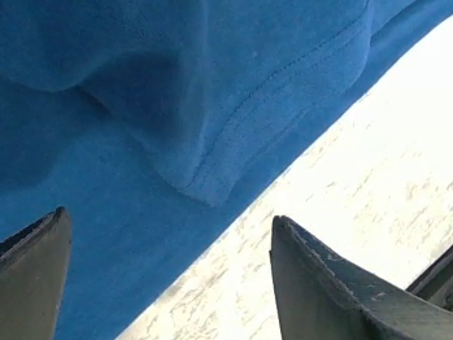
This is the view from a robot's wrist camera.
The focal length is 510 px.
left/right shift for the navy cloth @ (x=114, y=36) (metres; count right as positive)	-0.015
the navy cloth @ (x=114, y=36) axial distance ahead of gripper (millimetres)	35
